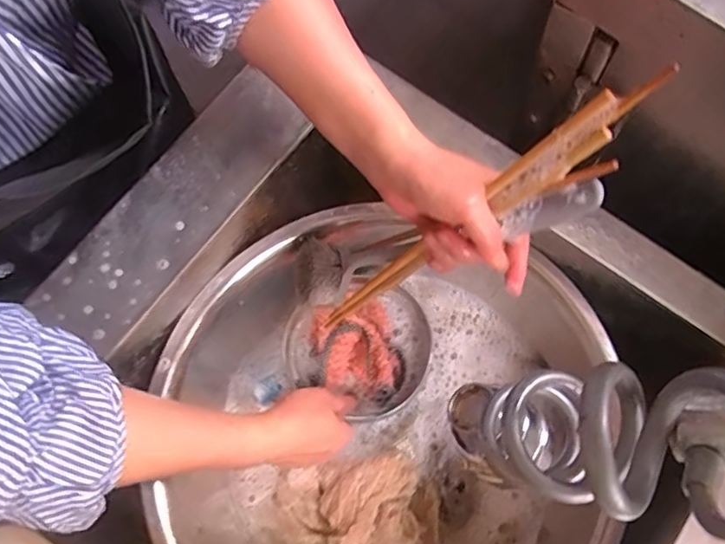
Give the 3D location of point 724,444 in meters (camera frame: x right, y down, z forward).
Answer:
(0.116, 0.056, 0.169)

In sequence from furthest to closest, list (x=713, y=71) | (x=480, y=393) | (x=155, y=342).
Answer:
(x=155, y=342) → (x=713, y=71) → (x=480, y=393)

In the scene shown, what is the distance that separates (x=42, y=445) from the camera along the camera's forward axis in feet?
1.06

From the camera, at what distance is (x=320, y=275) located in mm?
472

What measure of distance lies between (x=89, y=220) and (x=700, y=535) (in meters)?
0.58

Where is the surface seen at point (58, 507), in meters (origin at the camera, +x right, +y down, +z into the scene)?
(-0.167, 0.132, 0.337)

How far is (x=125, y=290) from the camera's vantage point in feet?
1.49

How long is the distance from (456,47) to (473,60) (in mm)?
54

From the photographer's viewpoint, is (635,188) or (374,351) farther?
(374,351)

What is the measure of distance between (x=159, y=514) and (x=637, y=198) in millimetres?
473

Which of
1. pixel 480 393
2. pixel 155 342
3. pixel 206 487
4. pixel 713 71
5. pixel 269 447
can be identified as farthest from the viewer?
pixel 206 487

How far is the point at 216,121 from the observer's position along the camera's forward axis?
0.49m

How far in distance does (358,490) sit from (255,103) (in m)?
0.35

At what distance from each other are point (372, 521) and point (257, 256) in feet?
0.85

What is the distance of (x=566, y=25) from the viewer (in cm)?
39.8

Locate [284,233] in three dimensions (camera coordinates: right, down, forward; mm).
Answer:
(-67, -34, 525)

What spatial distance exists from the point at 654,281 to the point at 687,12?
0.19 m

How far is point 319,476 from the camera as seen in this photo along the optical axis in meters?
0.54

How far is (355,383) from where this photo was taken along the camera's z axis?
556mm

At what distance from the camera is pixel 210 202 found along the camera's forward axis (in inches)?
18.56

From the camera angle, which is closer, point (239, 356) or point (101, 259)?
point (101, 259)

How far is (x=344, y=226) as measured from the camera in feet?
1.74

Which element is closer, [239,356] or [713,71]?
[713,71]
